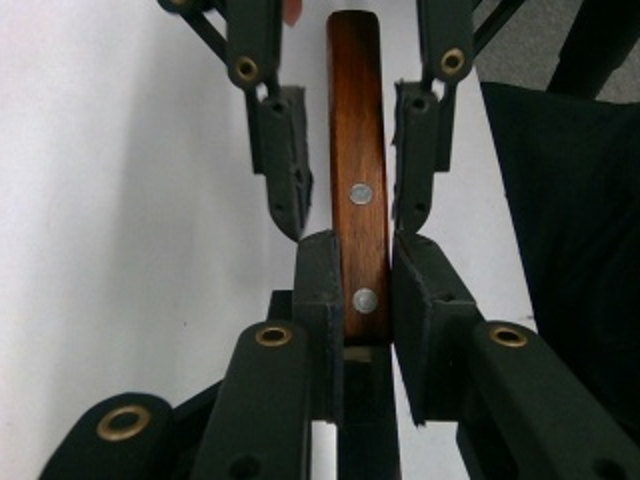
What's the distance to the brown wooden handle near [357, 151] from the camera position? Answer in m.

Roughly 0.100m.

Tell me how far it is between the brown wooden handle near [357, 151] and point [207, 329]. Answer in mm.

Roughly 95mm.

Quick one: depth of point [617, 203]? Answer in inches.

Roughly 10.1in.

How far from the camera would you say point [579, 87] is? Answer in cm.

Roughly 42.1cm.

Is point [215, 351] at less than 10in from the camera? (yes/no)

Yes.

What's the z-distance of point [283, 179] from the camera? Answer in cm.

Roughly 11.9cm.

